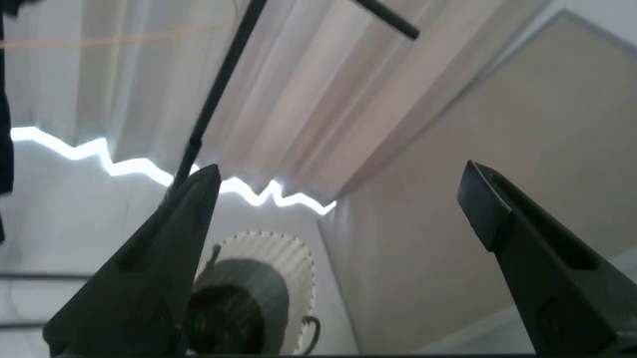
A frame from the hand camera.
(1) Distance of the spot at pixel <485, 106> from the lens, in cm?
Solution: approximately 122 cm
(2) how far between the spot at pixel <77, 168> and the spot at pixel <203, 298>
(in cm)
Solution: approximately 63 cm
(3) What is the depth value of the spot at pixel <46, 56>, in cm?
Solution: approximately 81 cm
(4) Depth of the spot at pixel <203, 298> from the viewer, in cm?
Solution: approximately 106 cm
